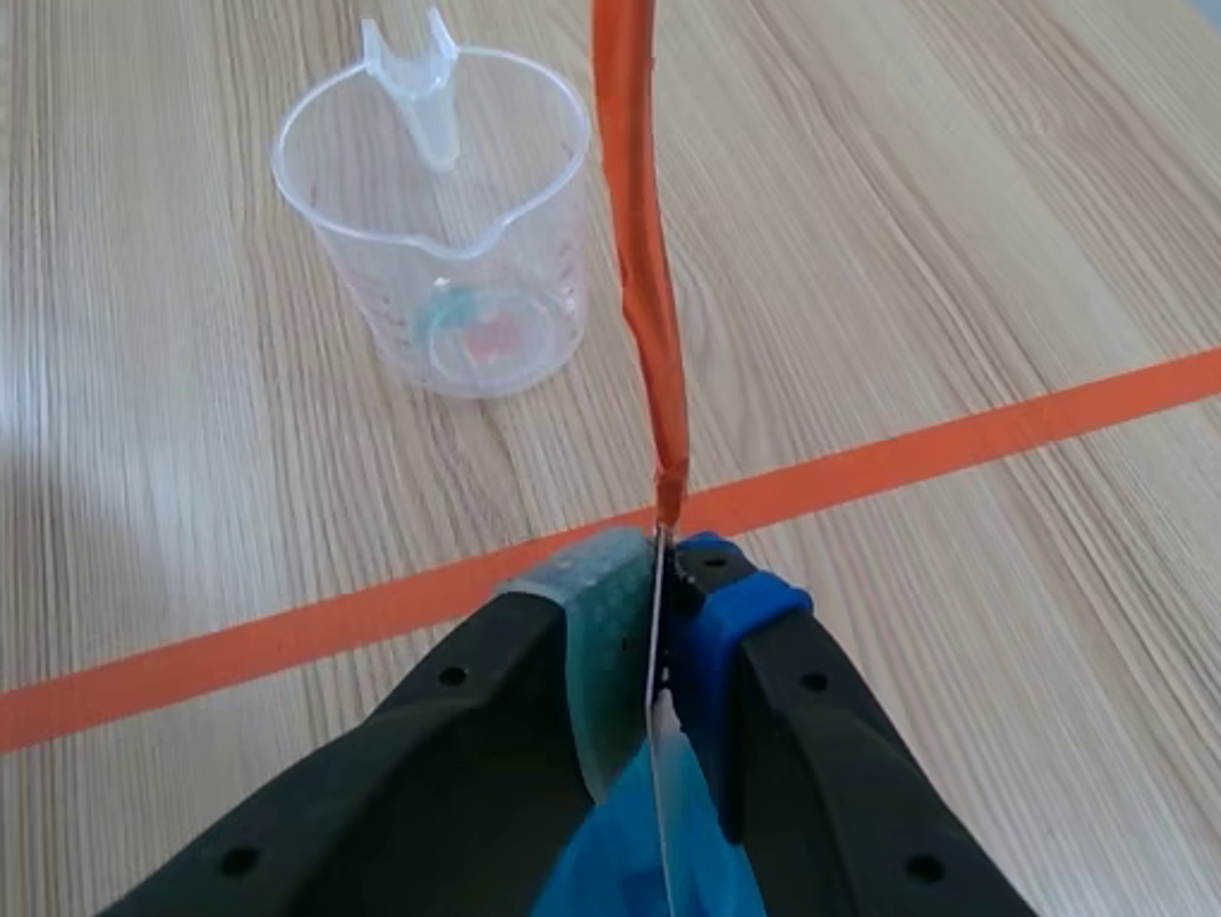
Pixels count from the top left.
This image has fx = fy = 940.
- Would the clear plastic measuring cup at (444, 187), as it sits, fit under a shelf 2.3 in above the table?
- No.
